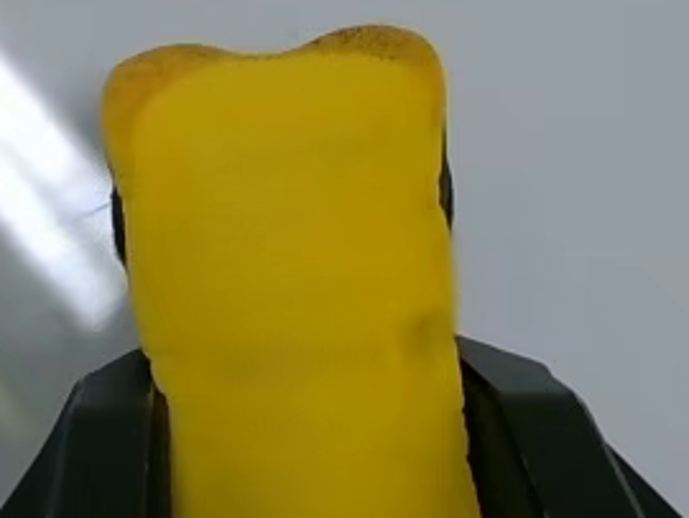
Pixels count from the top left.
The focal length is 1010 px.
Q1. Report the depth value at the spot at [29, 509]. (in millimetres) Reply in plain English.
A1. The spot at [29, 509] sits about 70 mm away.

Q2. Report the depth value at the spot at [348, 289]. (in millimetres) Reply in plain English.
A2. The spot at [348, 289] sits about 85 mm away.

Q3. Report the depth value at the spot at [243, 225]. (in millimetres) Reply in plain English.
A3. The spot at [243, 225] sits about 86 mm away.

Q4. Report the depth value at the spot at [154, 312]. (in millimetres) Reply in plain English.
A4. The spot at [154, 312] sits about 85 mm away.

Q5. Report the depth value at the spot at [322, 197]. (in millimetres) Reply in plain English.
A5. The spot at [322, 197] sits about 89 mm away.

